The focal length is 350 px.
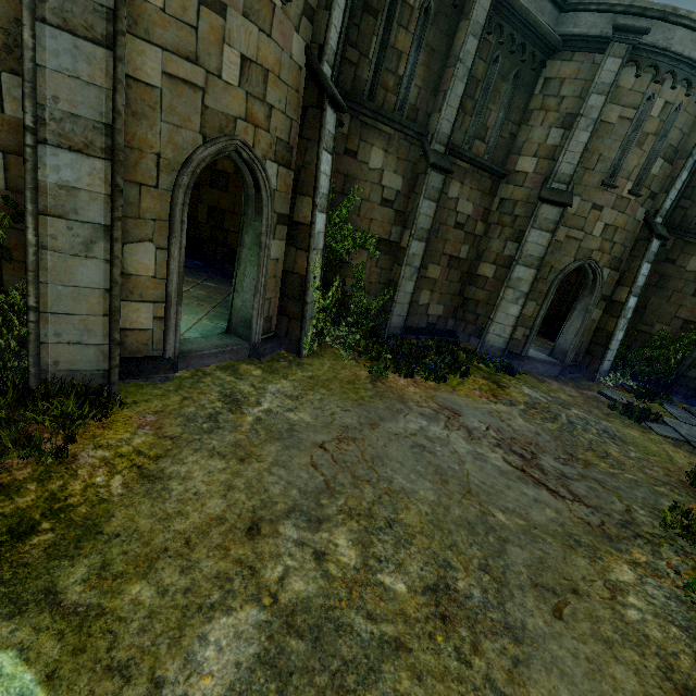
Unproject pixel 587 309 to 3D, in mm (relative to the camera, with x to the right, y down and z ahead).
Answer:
(8554, -1377, 12414)

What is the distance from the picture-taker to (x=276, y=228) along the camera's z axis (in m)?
7.23

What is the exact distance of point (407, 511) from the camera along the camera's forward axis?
4.51m

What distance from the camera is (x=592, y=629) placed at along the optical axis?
3.54 meters

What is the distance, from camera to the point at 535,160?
37.0 feet

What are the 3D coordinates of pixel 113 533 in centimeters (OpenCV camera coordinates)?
(-223, 176, 331)

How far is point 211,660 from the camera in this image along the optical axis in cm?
262

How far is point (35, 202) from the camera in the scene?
410cm

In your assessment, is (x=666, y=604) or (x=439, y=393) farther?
(x=439, y=393)

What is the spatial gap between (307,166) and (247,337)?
12.3ft

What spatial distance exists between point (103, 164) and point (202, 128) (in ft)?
5.49

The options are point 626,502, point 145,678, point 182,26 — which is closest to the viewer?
point 145,678

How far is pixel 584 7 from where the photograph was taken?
9742mm

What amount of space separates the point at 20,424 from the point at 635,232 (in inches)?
650

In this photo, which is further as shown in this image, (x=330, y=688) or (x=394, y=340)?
(x=394, y=340)

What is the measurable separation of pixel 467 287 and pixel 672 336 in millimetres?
8430

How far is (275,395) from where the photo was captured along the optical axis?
6520 mm

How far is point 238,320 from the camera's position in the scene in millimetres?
7629

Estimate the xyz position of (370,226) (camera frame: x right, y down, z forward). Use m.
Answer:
(0.64, -3.47, 9.97)

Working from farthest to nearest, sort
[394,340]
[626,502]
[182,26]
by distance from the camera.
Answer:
[394,340] > [626,502] > [182,26]

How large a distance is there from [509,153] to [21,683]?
14.8 metres

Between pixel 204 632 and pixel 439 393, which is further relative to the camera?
pixel 439 393

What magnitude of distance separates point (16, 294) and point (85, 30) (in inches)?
130
